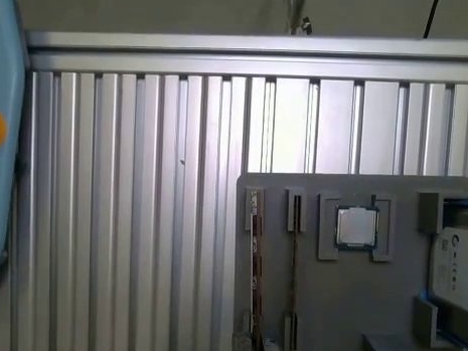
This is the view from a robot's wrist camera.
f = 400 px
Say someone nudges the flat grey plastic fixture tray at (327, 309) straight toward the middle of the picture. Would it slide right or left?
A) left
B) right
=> A
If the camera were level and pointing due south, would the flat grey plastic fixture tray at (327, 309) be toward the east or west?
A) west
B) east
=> A
